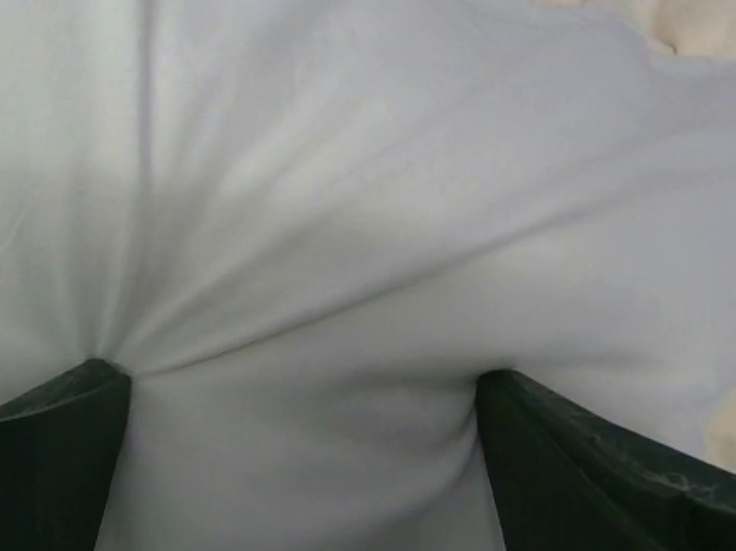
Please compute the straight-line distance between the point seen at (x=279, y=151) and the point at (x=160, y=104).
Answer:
approximately 2.5 cm
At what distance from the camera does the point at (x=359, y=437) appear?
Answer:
approximately 13.6 cm
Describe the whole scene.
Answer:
A pale grey or white piece of cloth fills most of the view, with creases fanning out from the tips of two dark gripper fingers. The fingers come in from the lower left and lower right and press against the fabric. Small patches of a cream-coloured surface show at the upper right corner and the right edge.
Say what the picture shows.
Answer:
The picture shows two dark gripper fingers pressing into a creased, pale grey or white cloth.
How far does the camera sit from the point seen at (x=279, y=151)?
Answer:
approximately 13.4 cm
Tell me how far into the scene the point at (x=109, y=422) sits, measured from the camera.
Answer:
approximately 12.9 cm
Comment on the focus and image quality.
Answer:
The image is soft and slightly blurry, with little fine detail visible in the fabric.
